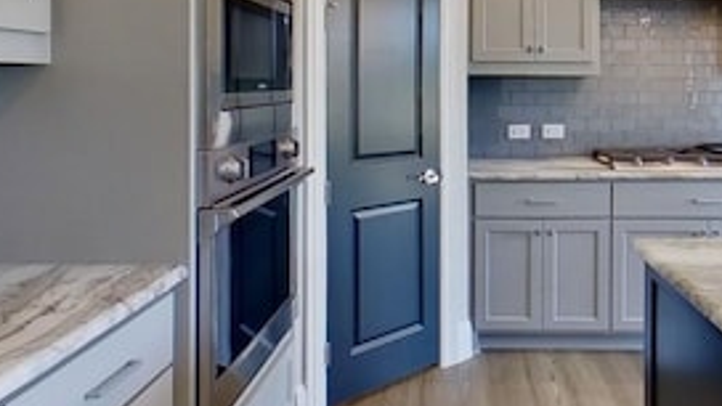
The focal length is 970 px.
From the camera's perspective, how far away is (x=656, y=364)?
232 centimetres

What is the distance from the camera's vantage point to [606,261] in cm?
451

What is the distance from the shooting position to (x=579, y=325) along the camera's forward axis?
15.0 ft

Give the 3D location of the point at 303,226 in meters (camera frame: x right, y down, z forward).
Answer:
(-0.19, 0.08, 3.42)

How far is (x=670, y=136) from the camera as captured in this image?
5.07m

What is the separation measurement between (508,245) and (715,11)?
1.75 metres

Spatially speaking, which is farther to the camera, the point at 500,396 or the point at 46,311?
the point at 500,396

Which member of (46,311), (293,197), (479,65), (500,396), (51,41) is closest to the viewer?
(46,311)

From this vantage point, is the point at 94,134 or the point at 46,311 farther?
the point at 94,134

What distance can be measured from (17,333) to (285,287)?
1552 mm

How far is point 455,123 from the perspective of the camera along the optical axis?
4168mm

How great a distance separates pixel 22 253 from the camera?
2.20 m

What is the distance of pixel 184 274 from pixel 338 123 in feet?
5.19

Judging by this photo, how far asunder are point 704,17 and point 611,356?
1.88m

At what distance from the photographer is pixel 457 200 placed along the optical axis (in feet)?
13.9

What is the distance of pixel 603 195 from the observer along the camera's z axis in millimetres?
4476

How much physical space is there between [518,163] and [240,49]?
8.89ft

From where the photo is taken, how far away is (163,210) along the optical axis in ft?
7.02

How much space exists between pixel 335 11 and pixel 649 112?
220 cm

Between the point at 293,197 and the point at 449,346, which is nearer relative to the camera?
the point at 293,197

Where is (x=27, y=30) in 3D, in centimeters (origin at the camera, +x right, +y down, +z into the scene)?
(-67, -35, 204)

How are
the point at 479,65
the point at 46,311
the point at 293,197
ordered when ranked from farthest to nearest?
the point at 479,65
the point at 293,197
the point at 46,311

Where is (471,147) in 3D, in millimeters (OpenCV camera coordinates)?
(589, -297, 5128)
